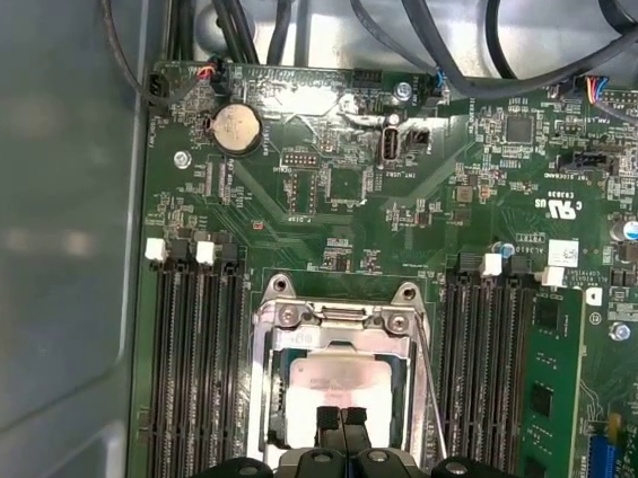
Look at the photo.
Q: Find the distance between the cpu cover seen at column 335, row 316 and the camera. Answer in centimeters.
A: 18.8
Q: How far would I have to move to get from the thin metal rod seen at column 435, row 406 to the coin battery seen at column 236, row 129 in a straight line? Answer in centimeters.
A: 14.6
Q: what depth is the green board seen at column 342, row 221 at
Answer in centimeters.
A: 19.5
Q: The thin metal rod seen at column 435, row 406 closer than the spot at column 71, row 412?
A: No
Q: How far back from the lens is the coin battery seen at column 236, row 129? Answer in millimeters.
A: 191
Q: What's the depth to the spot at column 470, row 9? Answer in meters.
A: 0.212
